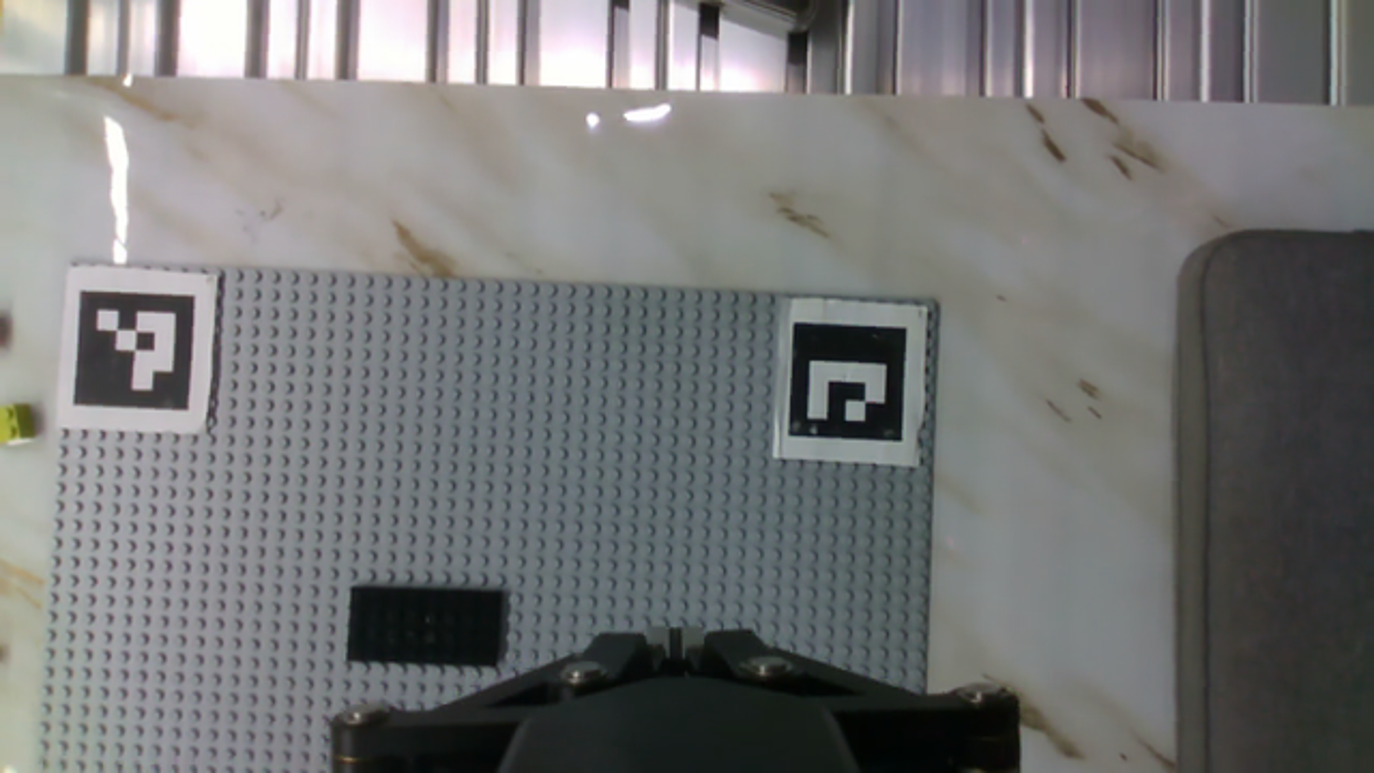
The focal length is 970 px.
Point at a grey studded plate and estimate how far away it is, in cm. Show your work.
Location: (475, 432)
Edges: (59, 517), (928, 545)
Apparent size = sqrt((928 - 59)^2 + (545 - 517)^2) = 869 px
Actual size ≈ 37.8 cm
Distance from the camera = focal length * actual size / apparent size = 970 * 37.8 / 869 = 42.2 cm
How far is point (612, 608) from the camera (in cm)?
42.2
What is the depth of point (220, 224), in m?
0.429
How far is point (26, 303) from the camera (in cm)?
42.7
